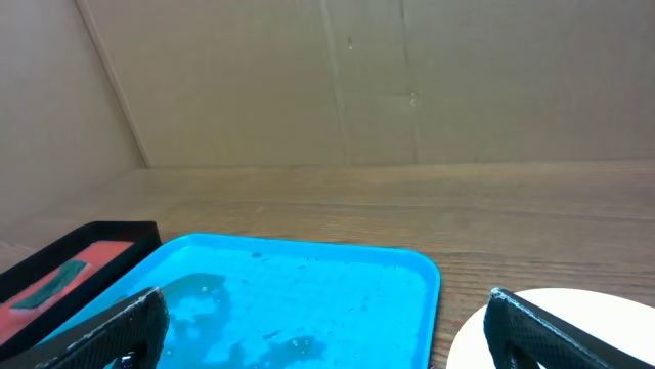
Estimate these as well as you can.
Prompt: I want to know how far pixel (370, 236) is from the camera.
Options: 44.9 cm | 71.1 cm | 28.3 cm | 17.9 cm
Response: 44.9 cm

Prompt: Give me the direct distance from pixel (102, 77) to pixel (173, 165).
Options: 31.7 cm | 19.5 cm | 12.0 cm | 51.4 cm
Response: 31.7 cm

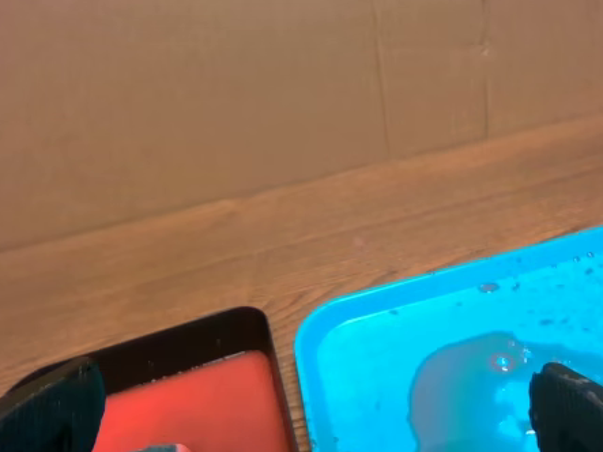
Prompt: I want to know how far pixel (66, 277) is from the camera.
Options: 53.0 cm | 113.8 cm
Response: 53.0 cm

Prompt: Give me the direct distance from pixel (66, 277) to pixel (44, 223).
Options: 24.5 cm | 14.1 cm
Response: 14.1 cm

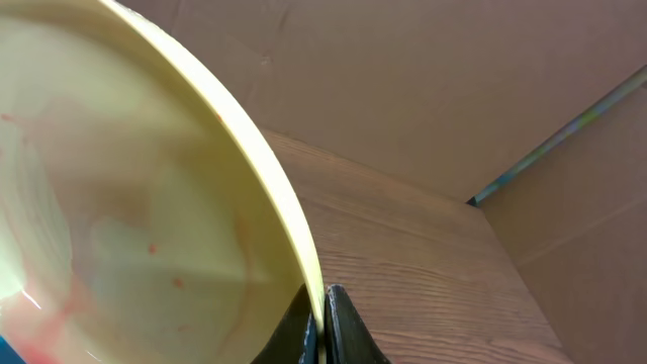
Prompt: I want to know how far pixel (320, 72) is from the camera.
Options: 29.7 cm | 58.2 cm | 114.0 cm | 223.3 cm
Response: 58.2 cm

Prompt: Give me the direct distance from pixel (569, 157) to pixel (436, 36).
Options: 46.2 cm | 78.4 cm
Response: 46.2 cm

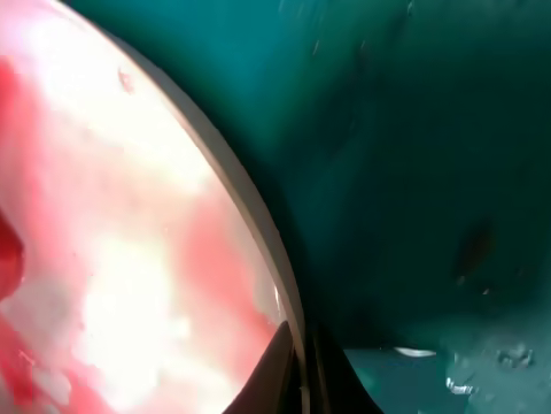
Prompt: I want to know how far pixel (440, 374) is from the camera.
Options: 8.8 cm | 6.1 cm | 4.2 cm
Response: 8.8 cm

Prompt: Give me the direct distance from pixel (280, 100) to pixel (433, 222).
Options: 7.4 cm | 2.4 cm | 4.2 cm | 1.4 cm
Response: 4.2 cm

